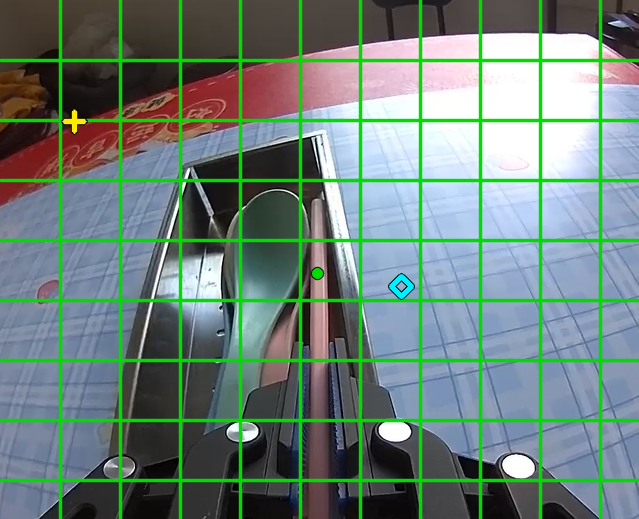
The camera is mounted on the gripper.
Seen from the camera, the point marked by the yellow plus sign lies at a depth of 862 mm.
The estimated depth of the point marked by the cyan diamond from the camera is 194 mm.
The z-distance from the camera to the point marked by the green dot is 153 mm.
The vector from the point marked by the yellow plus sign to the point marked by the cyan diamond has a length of 1040 mm.
